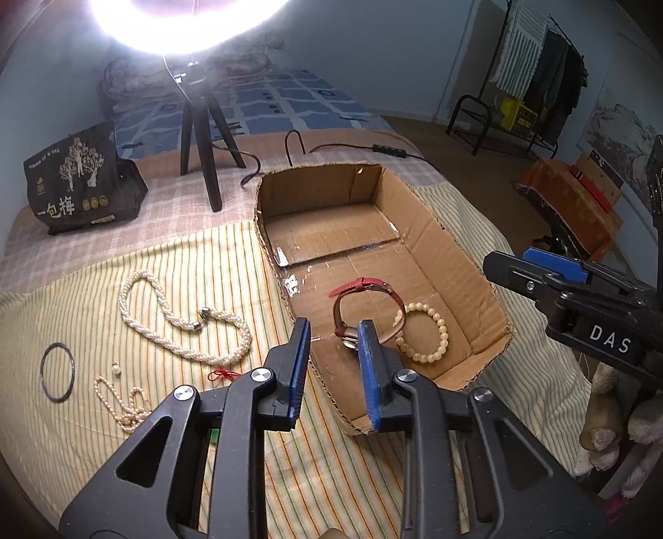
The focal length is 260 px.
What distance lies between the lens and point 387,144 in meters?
0.516

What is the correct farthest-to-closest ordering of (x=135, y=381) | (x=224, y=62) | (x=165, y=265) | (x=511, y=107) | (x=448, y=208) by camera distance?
(x=511, y=107) > (x=224, y=62) > (x=448, y=208) > (x=165, y=265) > (x=135, y=381)

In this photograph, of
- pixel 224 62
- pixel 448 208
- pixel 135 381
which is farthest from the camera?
pixel 224 62

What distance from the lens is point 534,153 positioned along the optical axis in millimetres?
2144

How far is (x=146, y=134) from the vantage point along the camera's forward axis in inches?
18.62

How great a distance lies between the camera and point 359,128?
1.931ft

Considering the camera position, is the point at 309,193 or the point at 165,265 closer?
the point at 165,265

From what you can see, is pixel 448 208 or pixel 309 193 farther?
pixel 448 208

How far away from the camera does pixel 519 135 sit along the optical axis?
60.33 inches

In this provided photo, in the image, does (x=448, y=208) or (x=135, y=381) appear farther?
(x=448, y=208)

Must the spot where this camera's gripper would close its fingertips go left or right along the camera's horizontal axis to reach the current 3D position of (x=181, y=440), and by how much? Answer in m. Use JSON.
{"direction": "left", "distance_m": 0.037}

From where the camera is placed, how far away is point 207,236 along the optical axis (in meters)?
0.271

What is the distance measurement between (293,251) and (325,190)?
9.5cm

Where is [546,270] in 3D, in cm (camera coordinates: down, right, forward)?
(0.4, 11.5, 10.1)

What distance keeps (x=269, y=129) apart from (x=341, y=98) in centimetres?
44.4

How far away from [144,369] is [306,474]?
0.552 feet

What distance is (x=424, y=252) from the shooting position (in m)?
0.282

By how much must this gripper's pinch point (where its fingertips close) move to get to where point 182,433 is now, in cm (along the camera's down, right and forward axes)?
(0.9, -3.8, -8.5)

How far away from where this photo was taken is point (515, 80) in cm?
114.6

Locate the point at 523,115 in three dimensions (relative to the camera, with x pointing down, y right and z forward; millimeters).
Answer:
(-1188, 1555, 1363)

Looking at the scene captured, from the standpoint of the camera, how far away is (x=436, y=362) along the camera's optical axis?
21.5 cm

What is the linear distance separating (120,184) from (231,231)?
0.180 m

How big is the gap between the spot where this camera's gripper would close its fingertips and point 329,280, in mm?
129

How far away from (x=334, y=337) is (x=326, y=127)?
51.8 cm

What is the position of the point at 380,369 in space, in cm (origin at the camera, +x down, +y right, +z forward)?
(3.7, 1.7, 8.1)

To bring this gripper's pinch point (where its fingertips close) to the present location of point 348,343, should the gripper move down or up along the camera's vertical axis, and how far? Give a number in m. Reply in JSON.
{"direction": "down", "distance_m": 0.037}

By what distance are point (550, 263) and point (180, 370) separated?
316 mm
